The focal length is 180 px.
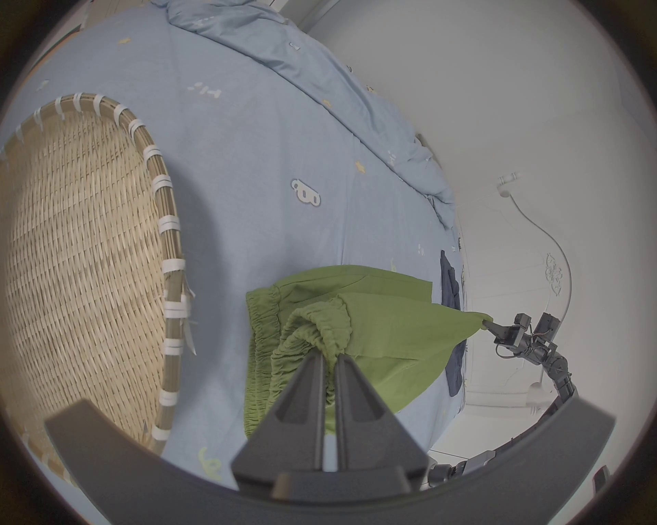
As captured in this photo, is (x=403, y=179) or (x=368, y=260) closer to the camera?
(x=368, y=260)

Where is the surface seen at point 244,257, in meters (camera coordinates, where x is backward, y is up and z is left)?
(-0.174, 0.006, 0.088)

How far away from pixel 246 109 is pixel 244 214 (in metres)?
0.18

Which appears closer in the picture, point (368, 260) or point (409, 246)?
point (368, 260)

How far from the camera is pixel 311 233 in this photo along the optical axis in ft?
0.78

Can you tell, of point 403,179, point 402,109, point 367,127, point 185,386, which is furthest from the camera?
point 402,109

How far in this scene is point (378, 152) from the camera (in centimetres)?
43.9

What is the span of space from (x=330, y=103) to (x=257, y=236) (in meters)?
0.39

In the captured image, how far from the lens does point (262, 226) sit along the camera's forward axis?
19.3 cm

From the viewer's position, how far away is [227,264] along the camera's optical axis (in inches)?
6.33

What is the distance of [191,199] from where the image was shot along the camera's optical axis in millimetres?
145

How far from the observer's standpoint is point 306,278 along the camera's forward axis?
0.663 feet

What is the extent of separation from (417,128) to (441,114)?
0.760ft

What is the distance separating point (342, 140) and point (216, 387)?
0.46 meters

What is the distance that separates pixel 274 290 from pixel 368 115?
0.52 meters

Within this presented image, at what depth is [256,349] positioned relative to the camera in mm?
153

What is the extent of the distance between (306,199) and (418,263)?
14.78 inches

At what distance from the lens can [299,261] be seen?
218 millimetres

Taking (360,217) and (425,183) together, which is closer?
(360,217)

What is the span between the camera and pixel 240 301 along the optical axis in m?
0.16

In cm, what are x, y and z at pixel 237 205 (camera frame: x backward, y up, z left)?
(-17.8, 6.3, 10.0)

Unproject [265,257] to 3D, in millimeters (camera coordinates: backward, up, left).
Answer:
(-189, 6, 70)

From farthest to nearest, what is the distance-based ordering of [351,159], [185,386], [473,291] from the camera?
[473,291], [351,159], [185,386]
